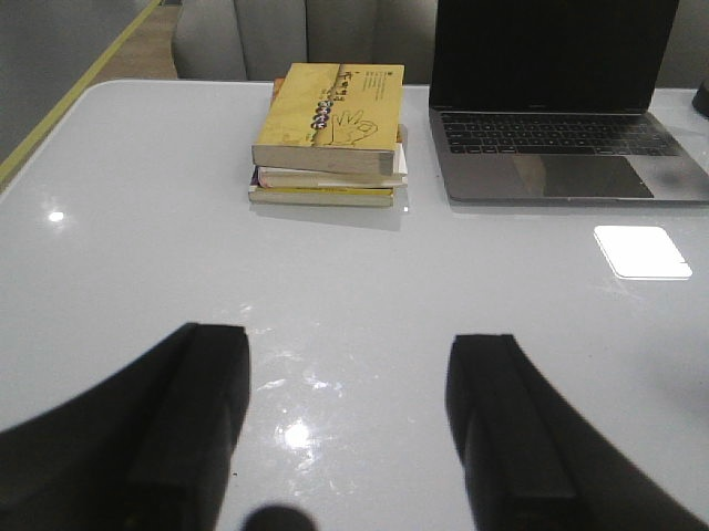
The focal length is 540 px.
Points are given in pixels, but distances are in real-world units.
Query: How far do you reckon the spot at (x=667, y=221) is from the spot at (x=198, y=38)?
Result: About 0.760m.
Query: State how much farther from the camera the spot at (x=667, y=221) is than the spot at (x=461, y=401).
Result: About 0.475m.
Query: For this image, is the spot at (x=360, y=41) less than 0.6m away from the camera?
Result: No.
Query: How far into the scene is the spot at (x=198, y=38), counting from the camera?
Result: About 0.925m.
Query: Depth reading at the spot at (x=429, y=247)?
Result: About 0.532m.
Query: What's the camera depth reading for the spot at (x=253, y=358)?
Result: About 0.425m.
